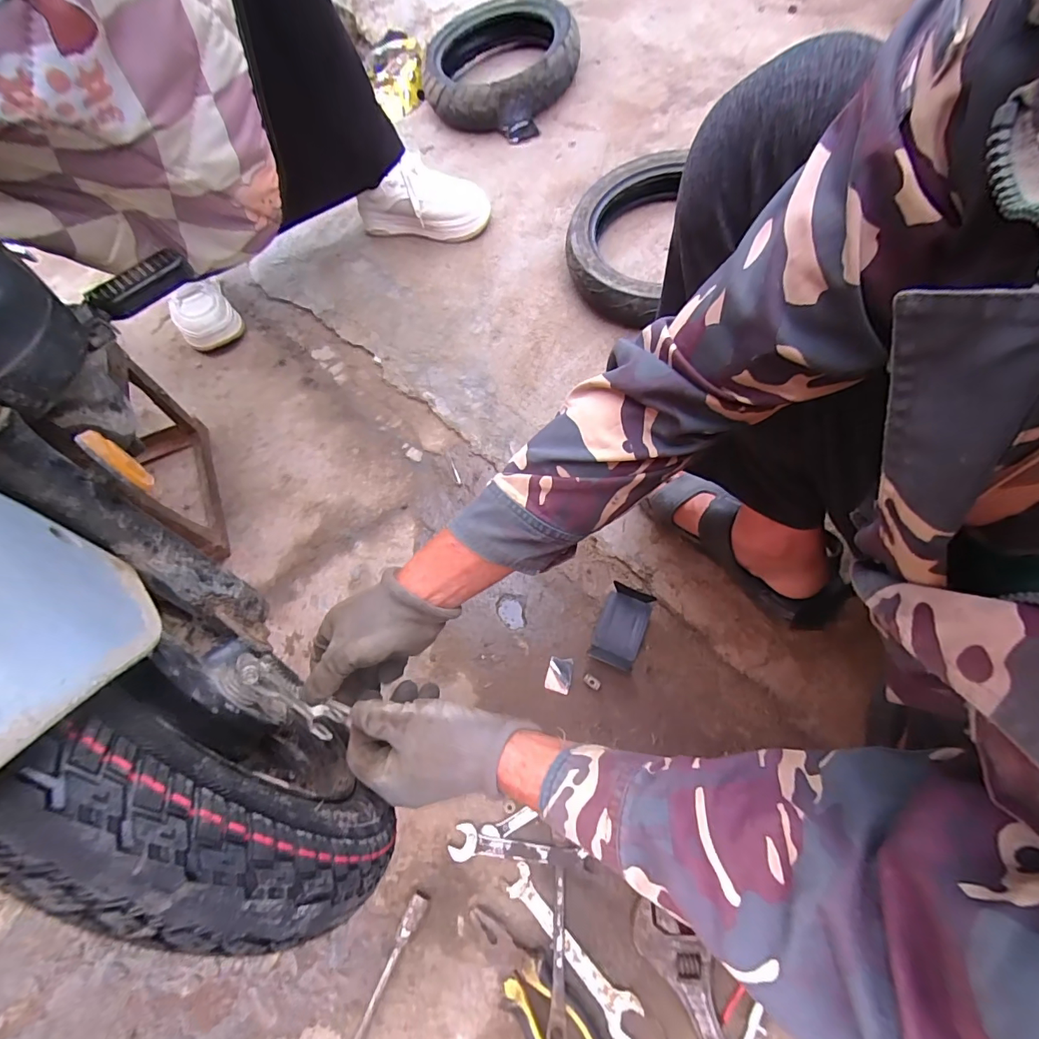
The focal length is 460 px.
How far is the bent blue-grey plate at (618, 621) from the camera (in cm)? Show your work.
Edge pixels: (638, 590), (606, 665)
Actual size across the view: about 10.8 cm
Size in the image = sqrt((638 - 606)^2 + (665 - 590)^2) = 82 px
Depth = focal length * actual size / size in the image = 460 * 10.8 / 82 = 60.6 cm
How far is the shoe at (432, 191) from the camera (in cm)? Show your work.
Edge pixels: (356, 197), (491, 210)
Actual size across the view: about 26.3 cm
Size in the image = sqrt((491 - 356)^2 + (210 - 197)^2) = 136 px
Depth = focal length * actual size / size in the image = 460 * 26.3 / 136 = 89.0 cm
